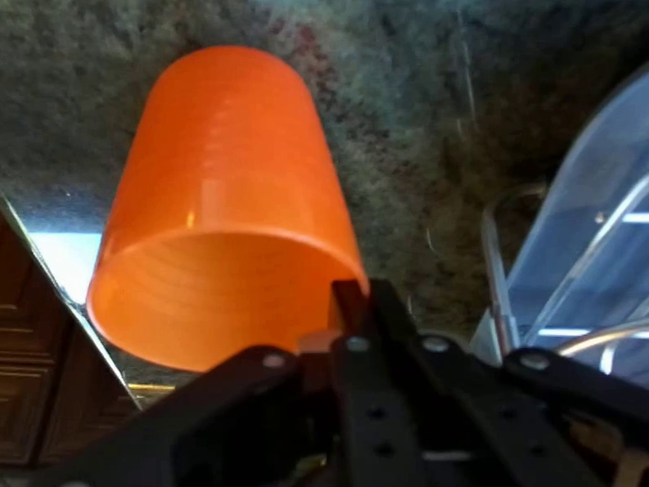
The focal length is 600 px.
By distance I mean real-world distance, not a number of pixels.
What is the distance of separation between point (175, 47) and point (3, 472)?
2.841 feet

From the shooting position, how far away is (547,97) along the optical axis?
21.2cm

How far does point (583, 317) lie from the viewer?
263 mm

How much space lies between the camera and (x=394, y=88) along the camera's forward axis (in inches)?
8.19

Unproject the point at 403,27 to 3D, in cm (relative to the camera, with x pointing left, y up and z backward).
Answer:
(-2.3, 6.6, -18.9)

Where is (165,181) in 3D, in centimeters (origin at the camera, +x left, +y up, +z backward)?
(4.0, 1.6, -14.7)

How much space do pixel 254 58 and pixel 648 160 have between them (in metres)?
0.12

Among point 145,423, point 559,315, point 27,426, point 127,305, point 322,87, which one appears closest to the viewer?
point 145,423

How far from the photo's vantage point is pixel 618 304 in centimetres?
25.9

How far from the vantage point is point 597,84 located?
208 mm

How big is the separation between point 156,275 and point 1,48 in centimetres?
9.4

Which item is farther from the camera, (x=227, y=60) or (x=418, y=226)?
(x=418, y=226)

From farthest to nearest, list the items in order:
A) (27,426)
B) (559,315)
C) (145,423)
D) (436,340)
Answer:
(27,426), (559,315), (436,340), (145,423)

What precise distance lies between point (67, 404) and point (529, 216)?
83.9 centimetres

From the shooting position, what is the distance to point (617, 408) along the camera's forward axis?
112 mm

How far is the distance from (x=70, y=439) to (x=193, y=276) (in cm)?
79.9

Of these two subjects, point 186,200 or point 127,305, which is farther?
point 127,305

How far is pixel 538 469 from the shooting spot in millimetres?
87

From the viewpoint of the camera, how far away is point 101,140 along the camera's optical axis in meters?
0.23

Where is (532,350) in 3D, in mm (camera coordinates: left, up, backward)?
(-42, -22, -129)

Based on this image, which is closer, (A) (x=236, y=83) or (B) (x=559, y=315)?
(A) (x=236, y=83)

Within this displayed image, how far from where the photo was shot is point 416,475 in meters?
0.08

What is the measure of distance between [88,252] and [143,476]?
22.7 cm
